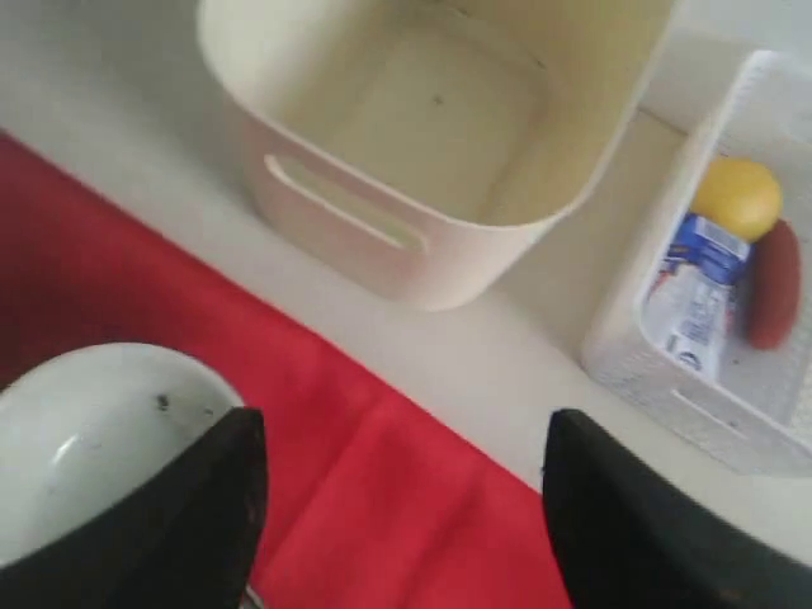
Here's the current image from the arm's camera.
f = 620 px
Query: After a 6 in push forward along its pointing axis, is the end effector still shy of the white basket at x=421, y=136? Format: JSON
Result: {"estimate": true}
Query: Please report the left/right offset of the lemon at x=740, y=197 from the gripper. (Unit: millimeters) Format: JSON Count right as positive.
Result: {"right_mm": 200}
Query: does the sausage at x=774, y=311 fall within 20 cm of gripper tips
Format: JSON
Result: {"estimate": false}
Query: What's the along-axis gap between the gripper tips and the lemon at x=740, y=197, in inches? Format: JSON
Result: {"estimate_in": 10.4}
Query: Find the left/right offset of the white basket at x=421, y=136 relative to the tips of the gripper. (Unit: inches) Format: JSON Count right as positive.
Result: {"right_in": 0.6}
